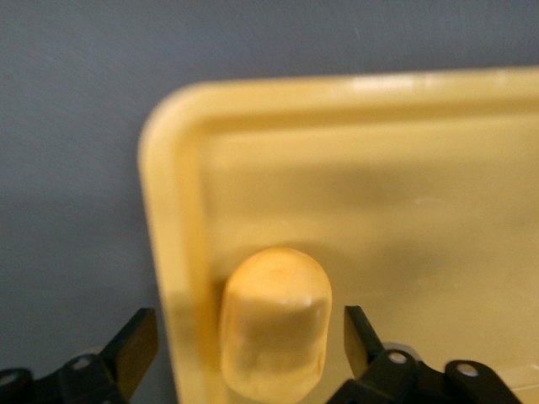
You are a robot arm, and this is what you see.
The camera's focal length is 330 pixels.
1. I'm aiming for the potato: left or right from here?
Right
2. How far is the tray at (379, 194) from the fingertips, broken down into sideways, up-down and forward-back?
Right 7.8 cm / up 6.6 cm / forward 4.9 cm
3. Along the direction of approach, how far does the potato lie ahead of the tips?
Around 0.6 cm
